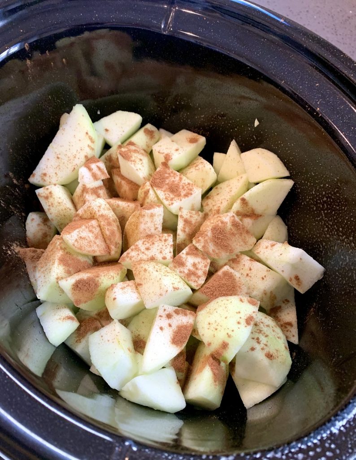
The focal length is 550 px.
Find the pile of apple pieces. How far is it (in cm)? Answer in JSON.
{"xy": [164, 261], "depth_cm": 31.6}
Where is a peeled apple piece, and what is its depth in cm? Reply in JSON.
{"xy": [67, 150], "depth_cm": 34.5}
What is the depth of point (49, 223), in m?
0.34
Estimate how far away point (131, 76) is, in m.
0.36
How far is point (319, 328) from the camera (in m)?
0.31
